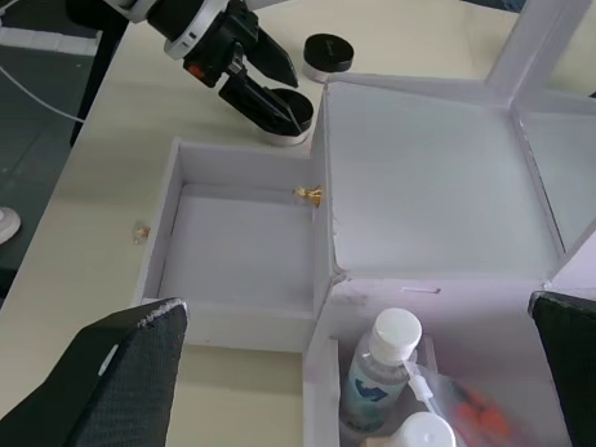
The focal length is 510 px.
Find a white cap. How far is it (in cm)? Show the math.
Location: (396, 330)
Endpoints: (381, 362), (407, 311)
Size in the image = sqrt((407 - 381)^2 + (362 - 311)^2) = 57 px
Physical size: about 2.8 cm
Depth = focal length * physical size / size in the image = 510 * 2.8 / 57 = 25.1 cm
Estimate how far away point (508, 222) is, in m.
0.28
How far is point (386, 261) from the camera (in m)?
0.26
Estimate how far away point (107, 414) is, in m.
0.06
